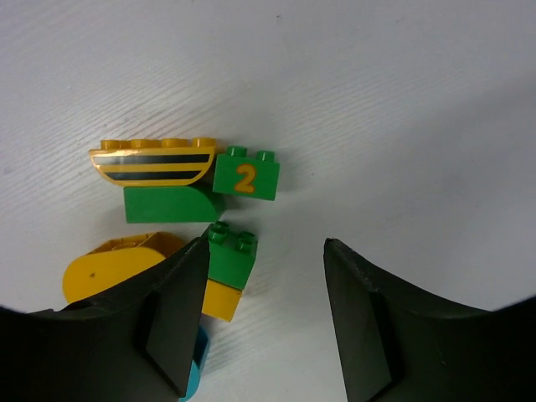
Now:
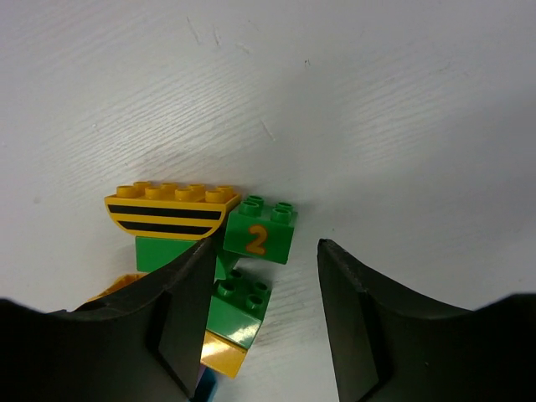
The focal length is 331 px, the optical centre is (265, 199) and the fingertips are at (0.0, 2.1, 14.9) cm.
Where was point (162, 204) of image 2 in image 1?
[149, 152]
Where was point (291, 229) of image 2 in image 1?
[277, 165]
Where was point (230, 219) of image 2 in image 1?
[219, 161]
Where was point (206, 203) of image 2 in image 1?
[194, 147]
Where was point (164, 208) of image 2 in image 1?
[152, 156]
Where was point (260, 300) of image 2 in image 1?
[250, 242]
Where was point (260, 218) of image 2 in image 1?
[246, 158]
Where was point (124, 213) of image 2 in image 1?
[110, 165]
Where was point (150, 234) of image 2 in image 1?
[138, 184]
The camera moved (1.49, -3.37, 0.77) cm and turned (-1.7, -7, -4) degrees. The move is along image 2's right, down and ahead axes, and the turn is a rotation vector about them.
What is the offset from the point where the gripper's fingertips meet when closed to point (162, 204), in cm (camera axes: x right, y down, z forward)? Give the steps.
In image 1: (149, 152)
Lens distortion: small
With the camera's turn undone = (149, 152) rotated by (1.7, 7, 4) degrees = (196, 137)
Disparity in y = 137 - 204 = -67 px
Pixels from centre = 137 - 199 = -62 px
Depth = (focal length · move down - pixels from centre · move ahead) / disparity = (331 · (-3.37) - (-62) · 0.77) / (-67) = (-1115.47 - (-47.74)) / (-67) = -1067.73 / (-67) = 15.9 cm
Right of the camera = (x - centre x) · depth / focal length = (162 - 265) · 15.9 / 331 = -4.9 cm
Down from the camera = (y - centre y) · depth / focal length = (204 - 199) · 15.9 / 331 = 0.2 cm
From the fingertips = (right, down, depth) - fingertips = (-4.9, 0.2, 15.9) - (0.0, 2.1, 14.9) = (-4.9, -1.9, 1.0) cm
Would the fingertips close on that exact spot? no
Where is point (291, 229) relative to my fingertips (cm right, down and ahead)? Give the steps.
In image 1: (277, 165)
Lens distortion: small
With the camera's turn undone = (277, 165) rotated by (1.7, 7, 4) degrees = (321, 157)
Disparity in y = 157 - 229 = -72 px
Pixels from centre = 157 - 199 = -42 px
Depth = (focal length · move down - pixels from centre · move ahead) / disparity = (331 · (-3.37) - (-42) · 0.77) / (-72) = (-1115.47 - (-32.34)) / (-72) = -1083.13 / (-72) = 15.0 cm
Right of the camera = (x - centre x) · depth / focal length = (291 - 265) · 15.0 / 331 = 1.2 cm
Down from the camera = (y - centre y) · depth / focal length = (229 - 199) · 15.0 / 331 = 1.4 cm
From the fingertips = (right, down, depth) - fingertips = (1.2, 1.4, 15.0) - (0.0, 2.1, 14.9) = (1.2, -0.7, 0.1) cm
Would the fingertips close on that exact spot? maybe
